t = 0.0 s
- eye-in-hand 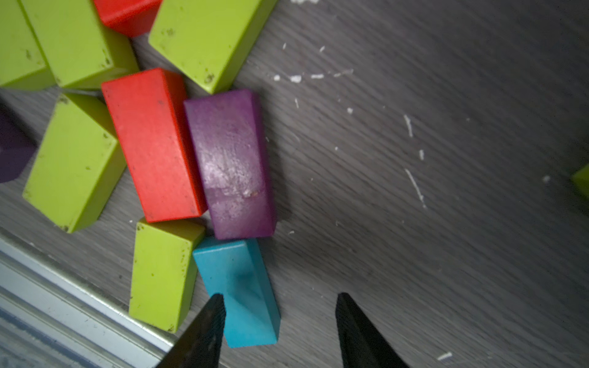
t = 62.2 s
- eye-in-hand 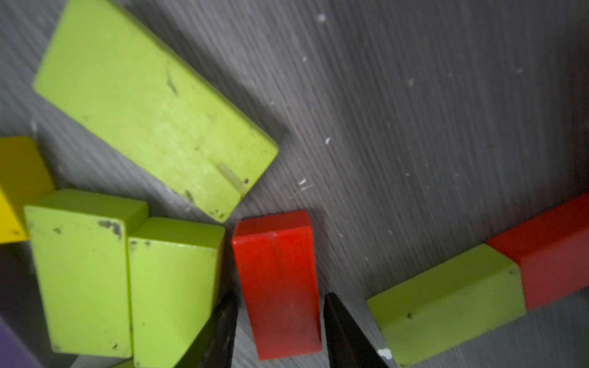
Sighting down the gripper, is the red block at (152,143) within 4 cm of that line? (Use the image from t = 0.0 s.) no
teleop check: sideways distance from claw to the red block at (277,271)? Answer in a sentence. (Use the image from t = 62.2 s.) Relative to the jaws, the side-to-side position of the red block at (277,271) is 0.3 cm left.
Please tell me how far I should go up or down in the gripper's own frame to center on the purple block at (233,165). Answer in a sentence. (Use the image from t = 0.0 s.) In the gripper frame, the vertical correction needed to align with the purple block at (233,165) is 5.6 cm up.
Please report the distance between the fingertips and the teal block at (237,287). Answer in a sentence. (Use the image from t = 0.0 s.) The gap between the jaw tips and the teal block at (237,287) is about 2.6 cm.
